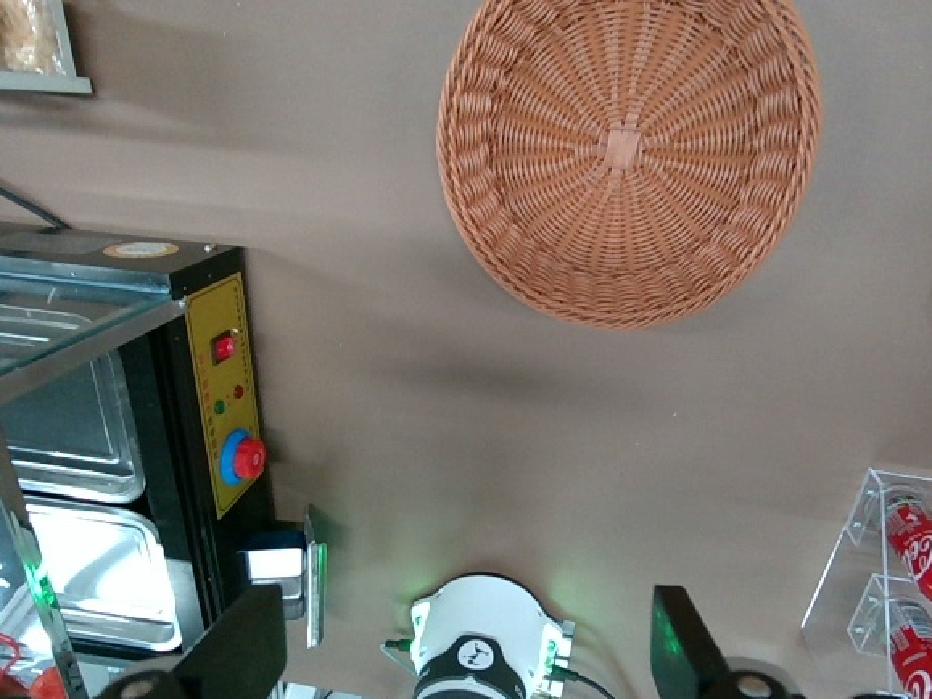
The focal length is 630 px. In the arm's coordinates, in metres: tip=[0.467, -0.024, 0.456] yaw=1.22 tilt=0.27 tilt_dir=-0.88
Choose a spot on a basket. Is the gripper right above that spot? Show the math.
Basket: pixel (628, 153)
Where the gripper would land: (569, 264)
Error right in the image ~ 0.048 m
Error up in the image ~ 0.092 m
Image right, in the arm's axes = (cos(yaw), sin(yaw)) = (cos(1.22), sin(1.22)) = (0.344, 0.939)
Image up, in the arm's axes = (-sin(yaw), cos(yaw)) = (-0.939, 0.344)
Move = error right * image right + error up * image up = 0.048 * (0.344, 0.939) + 0.092 * (-0.939, 0.344) = (-0.070, 0.077) m
Goal = tip + move = (0.467, -0.024) + (-0.070, 0.077) = (0.397, 0.053) m
Length of the move = sqrt((-0.070)**2 + 0.077**2) = 0.104 m
Lined up (within 0.02 m)? 0.104 >= 0.02, so no
